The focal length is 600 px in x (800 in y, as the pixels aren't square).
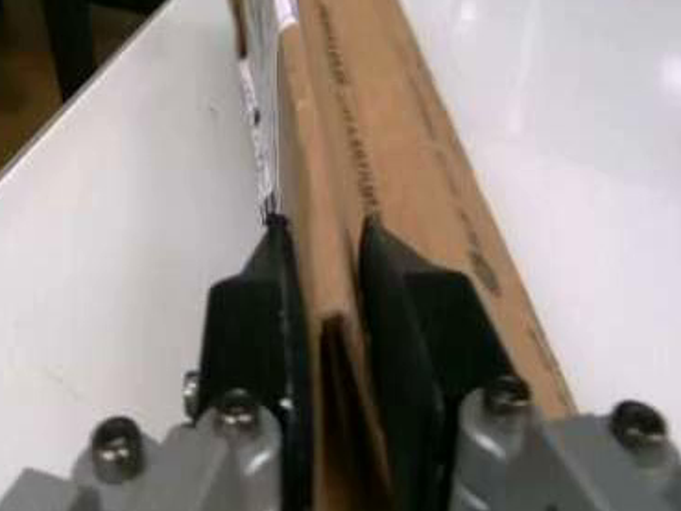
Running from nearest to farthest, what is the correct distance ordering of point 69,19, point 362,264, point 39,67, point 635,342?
1. point 362,264
2. point 635,342
3. point 69,19
4. point 39,67

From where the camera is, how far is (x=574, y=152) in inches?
9.85

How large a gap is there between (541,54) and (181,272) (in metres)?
0.190

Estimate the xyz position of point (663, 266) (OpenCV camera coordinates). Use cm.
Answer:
(10.7, 0.3, 21.5)

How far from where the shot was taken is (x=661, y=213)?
0.231m

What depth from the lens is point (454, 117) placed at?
0.261 meters

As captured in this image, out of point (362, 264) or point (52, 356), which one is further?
point (52, 356)

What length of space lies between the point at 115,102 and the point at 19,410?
12.6cm

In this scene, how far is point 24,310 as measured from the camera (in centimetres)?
18.2

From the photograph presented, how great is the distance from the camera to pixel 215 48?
28.4cm

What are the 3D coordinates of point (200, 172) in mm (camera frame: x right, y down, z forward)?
(-54, -24, 229)

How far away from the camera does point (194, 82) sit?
0.267 metres

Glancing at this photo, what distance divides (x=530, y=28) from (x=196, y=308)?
0.206 metres

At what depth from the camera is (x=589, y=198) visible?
9.18 inches

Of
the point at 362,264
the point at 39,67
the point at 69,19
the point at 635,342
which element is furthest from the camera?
the point at 39,67

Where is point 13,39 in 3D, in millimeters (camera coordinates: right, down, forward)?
(-1002, -500, 1733)

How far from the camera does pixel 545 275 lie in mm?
208

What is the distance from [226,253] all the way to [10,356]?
73 millimetres

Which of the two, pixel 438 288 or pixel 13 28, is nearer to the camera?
pixel 438 288

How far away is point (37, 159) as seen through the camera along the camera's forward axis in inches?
9.05

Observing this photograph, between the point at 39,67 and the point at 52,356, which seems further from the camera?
the point at 39,67

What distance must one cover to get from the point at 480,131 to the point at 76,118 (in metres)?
0.171

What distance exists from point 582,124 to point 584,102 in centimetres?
1.4
